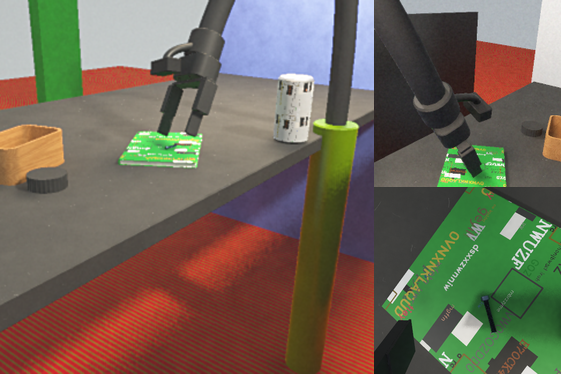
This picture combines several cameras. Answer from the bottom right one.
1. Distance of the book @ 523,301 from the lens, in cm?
I'd say 11.6 centimetres.
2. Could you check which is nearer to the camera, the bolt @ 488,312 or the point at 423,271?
the bolt @ 488,312
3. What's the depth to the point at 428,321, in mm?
Roughly 131 millimetres from the viewpoint.
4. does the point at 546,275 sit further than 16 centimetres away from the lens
no
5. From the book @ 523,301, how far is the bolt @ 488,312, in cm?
Roughly 2.4 centimetres in a straight line.
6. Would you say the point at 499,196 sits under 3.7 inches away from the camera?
no
